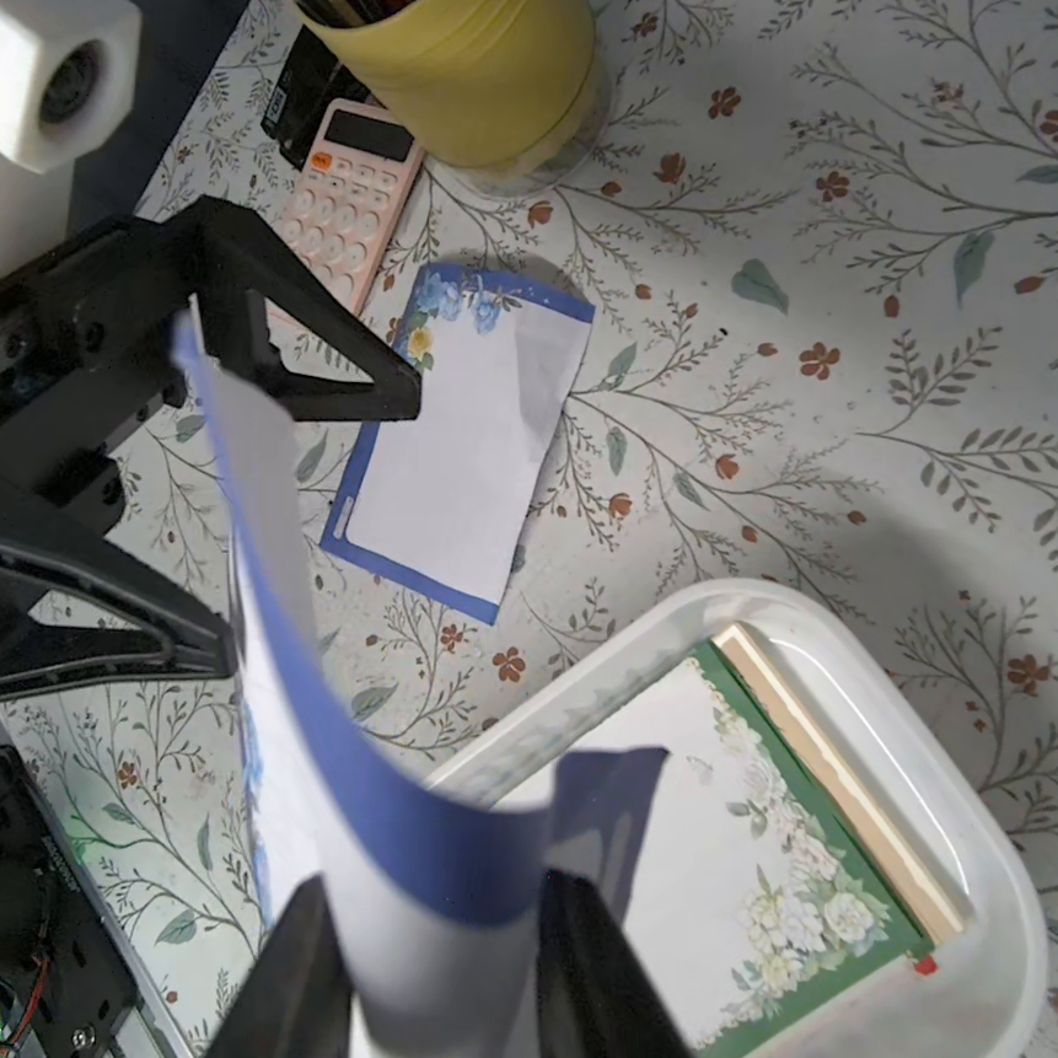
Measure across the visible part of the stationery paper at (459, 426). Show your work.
Actual size: about 16.8 cm
Edges: (406, 585), (510, 274)
Size in the image = sqrt((510 - 406)^2 + (585 - 274)^2) = 328 px
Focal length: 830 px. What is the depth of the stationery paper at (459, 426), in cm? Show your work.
Depth = focal length * actual size / size in the image = 830 * 16.8 / 328 = 42.5 cm
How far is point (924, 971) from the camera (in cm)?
30.7
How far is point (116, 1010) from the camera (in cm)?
47.7
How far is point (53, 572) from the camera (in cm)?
16.4
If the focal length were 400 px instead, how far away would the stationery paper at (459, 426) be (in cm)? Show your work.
Depth = focal length * actual size / size in the image = 400 * 16.8 / 328 = 20.5 cm
